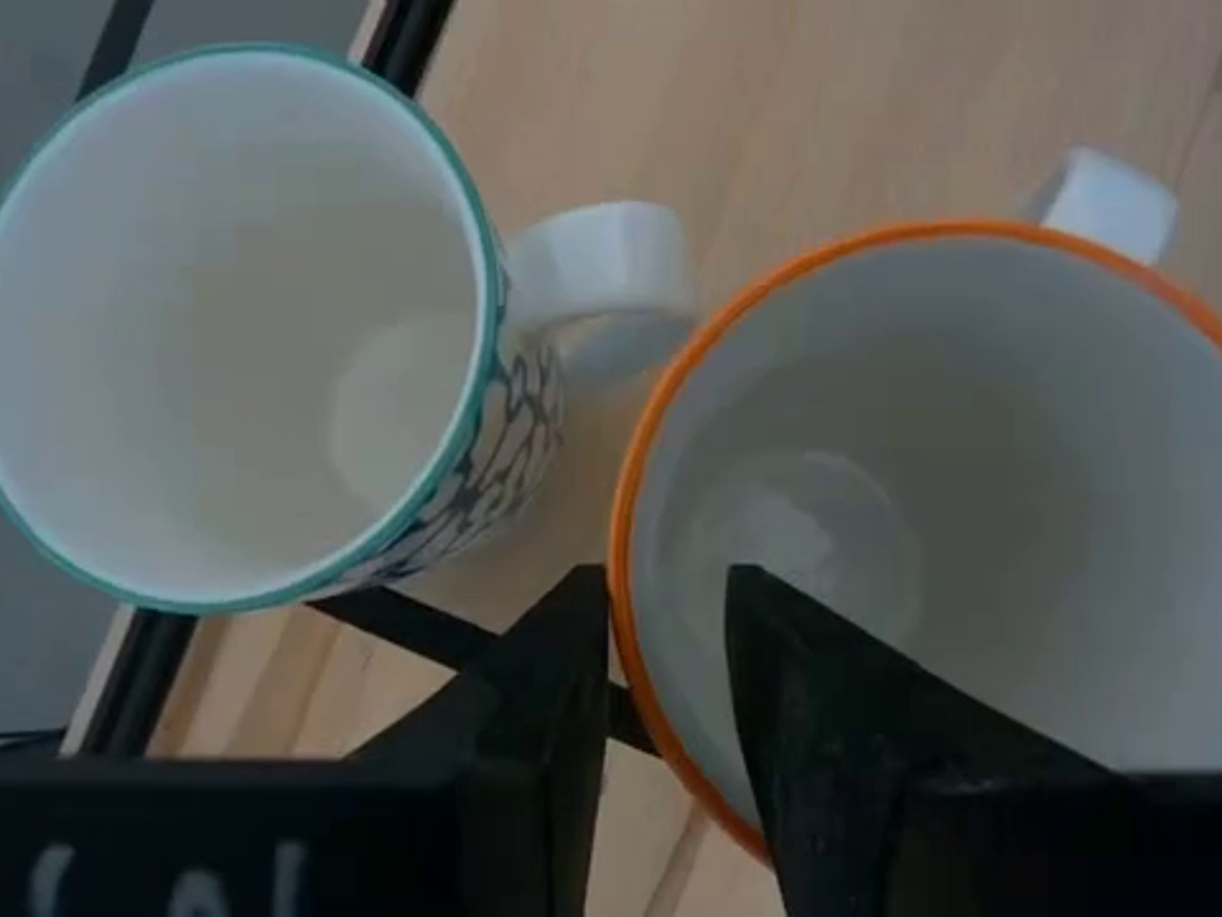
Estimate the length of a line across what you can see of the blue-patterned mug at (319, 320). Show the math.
True size ≈ 7.5 cm
Edges: (187, 610), (417, 107)
Size in pixels = √((417 - 187)² + (610 - 107)²) = 553 px
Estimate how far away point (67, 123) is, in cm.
12.3
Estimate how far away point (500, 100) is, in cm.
22.4
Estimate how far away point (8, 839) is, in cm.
3.4
